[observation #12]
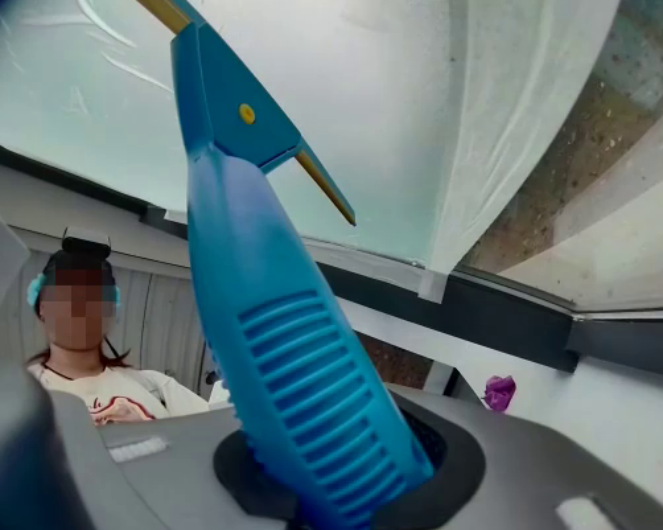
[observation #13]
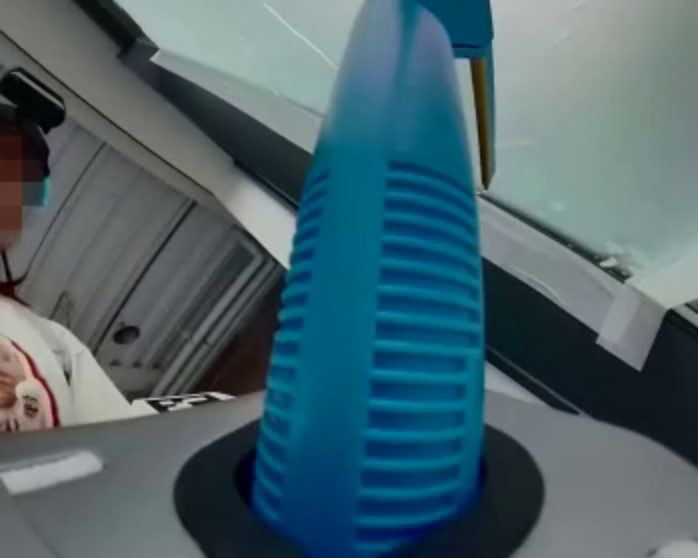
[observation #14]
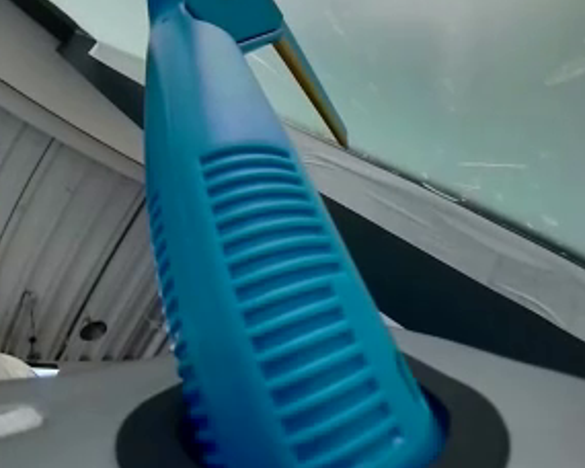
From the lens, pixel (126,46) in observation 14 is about 22.8 inches away.
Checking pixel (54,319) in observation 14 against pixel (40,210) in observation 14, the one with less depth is pixel (40,210) in observation 14.
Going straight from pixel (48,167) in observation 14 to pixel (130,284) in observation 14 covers 46.8 inches.
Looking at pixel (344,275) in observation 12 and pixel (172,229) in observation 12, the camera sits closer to pixel (344,275) in observation 12.
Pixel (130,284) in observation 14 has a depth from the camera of 96.9 inches.
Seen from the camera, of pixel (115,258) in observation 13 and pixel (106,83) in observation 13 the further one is pixel (115,258) in observation 13.
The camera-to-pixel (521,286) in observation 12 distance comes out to 11.8 inches.
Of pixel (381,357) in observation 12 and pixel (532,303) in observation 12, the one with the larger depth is pixel (381,357) in observation 12.
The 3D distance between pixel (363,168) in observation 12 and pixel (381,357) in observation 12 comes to 96.4 inches.
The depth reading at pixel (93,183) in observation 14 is 71.5 inches.
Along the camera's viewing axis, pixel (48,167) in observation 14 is 61.2 inches out.
